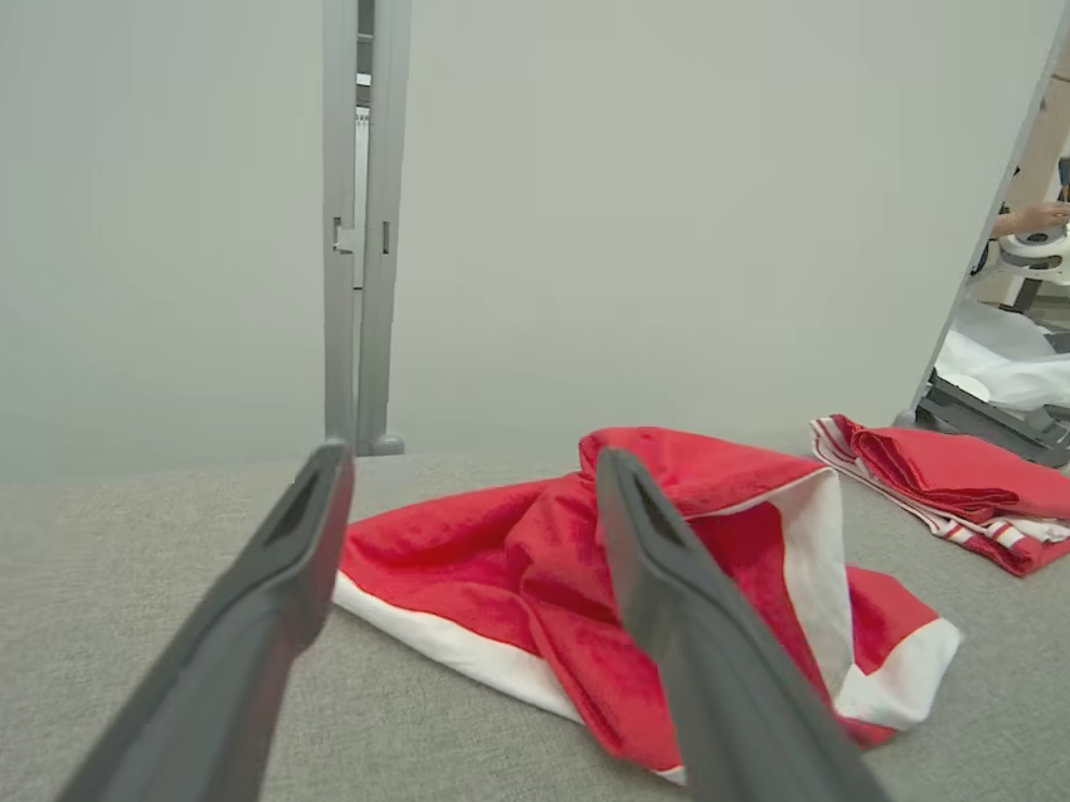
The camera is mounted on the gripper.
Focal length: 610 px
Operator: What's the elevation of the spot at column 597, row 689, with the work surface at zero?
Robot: 0.022 m
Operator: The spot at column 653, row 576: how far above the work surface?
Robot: 0.164 m
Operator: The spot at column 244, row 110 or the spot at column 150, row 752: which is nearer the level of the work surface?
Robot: the spot at column 150, row 752
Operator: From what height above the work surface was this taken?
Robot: 0.214 m
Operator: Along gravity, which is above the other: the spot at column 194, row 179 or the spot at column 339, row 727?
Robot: the spot at column 194, row 179
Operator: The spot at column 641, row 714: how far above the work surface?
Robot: 0.021 m
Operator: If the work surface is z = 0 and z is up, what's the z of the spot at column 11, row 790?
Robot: 0.000 m
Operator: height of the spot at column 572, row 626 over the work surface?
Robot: 0.027 m
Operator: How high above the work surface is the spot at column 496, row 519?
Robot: 0.037 m
